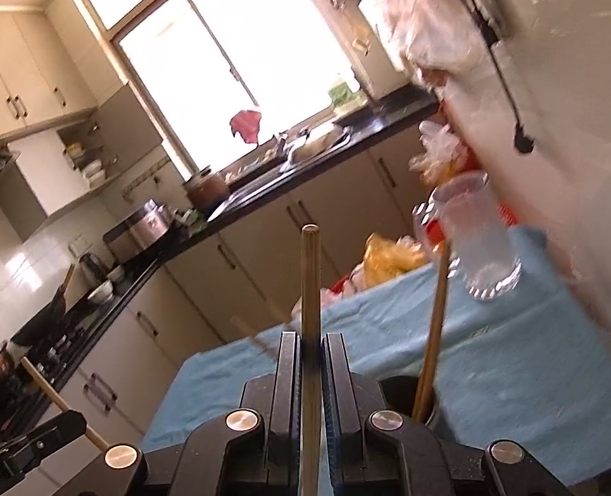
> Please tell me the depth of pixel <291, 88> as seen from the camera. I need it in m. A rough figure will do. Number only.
1.96
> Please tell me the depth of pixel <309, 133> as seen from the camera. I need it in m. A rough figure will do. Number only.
1.69
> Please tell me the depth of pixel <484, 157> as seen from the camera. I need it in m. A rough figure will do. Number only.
1.05
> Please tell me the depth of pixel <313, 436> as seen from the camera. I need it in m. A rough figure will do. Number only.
0.12
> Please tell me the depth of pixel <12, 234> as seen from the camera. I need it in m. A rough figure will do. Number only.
1.57
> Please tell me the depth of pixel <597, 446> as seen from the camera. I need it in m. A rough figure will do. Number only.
0.23
